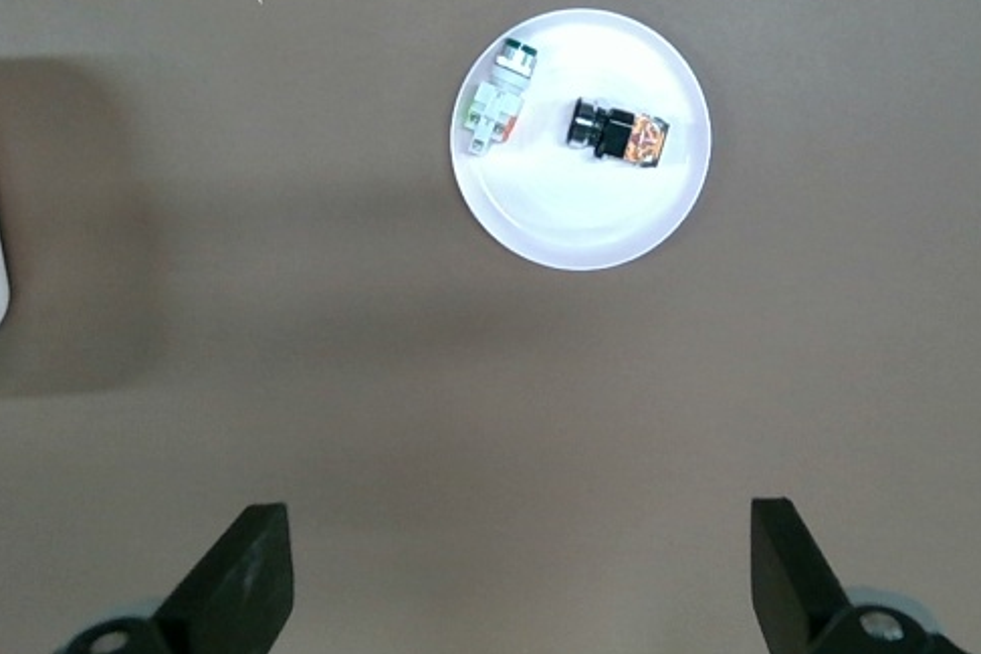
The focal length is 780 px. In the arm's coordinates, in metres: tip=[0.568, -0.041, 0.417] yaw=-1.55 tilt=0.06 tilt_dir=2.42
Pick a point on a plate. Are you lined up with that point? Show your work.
Plate: at (560, 206)
Where the gripper would land: (573, 221)
Gap right in the picture ≈ -0.010 m
Gap up in the picture ≈ 0.011 m
Picture right, in the arm's axes = (cos(yaw), sin(yaw)) = (cos(-1.55), sin(-1.55)) = (0.021, -1.000)
Picture up, in the arm's axes = (-sin(yaw), cos(yaw)) = (1.000, 0.021)
Move = gap right × picture right + gap up × picture up = -0.010 × (0.021, -1.000) + 0.011 × (1.000, 0.021) = (0.011, 0.010) m
Target = tip + move = (0.568, -0.041) + (0.011, 0.010) = (0.579, -0.031) m
Distance to move = √(0.011² + 0.010²) = 0.015 m
Lined up (within 0.02 m)? 0.015 < 0.02, so yes
